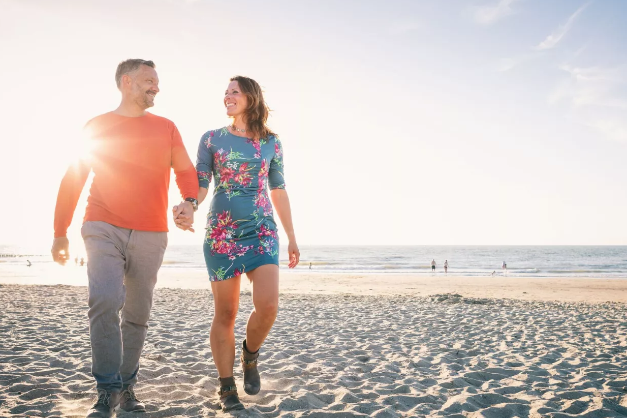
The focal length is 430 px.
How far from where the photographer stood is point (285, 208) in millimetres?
3508

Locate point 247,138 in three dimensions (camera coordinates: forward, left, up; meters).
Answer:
(3.27, 0.49, 0.53)

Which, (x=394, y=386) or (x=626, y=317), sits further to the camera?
(x=626, y=317)

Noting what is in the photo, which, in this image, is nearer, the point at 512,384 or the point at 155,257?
the point at 155,257

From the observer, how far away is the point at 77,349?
5.37 metres

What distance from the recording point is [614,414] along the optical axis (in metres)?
3.11

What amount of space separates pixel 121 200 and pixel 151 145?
17.3 inches

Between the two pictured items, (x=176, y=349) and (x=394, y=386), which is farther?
(x=176, y=349)

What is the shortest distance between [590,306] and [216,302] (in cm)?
1156

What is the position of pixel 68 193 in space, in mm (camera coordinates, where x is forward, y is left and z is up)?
(3064, 1644, 110)

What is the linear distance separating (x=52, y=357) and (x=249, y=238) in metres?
3.19

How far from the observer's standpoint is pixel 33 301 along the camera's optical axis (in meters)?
10.8

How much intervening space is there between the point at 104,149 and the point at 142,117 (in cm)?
34

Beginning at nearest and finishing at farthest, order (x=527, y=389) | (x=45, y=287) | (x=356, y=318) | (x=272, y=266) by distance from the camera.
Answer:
(x=272, y=266) → (x=527, y=389) → (x=356, y=318) → (x=45, y=287)

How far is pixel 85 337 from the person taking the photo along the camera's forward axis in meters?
6.11

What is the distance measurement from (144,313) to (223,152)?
1264 mm

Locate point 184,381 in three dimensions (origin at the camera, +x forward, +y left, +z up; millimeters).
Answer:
(4080, 1140, -1531)

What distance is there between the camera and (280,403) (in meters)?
3.41

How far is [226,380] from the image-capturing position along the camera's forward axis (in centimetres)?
325

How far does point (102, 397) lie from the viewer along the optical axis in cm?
298

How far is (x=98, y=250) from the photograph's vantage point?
2.90m

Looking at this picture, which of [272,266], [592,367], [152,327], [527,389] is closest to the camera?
[272,266]

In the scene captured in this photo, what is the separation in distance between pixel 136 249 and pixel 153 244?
119 mm
